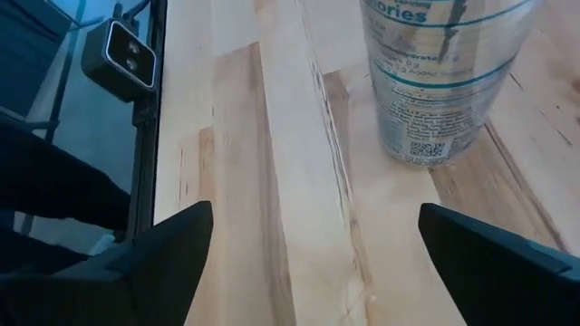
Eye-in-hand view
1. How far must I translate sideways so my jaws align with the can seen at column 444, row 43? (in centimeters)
Right by 3.4 cm
